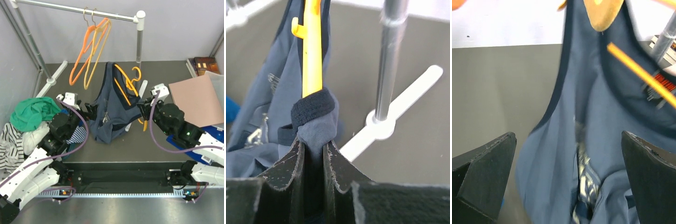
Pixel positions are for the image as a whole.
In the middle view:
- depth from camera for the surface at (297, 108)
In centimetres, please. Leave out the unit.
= 12.6
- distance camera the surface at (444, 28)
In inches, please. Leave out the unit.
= 22.0
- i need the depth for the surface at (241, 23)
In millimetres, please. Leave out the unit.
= 644
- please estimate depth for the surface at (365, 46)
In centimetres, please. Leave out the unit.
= 55.5
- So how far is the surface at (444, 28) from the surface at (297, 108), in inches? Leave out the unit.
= 22.5
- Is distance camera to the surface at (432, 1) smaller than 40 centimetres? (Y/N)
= N
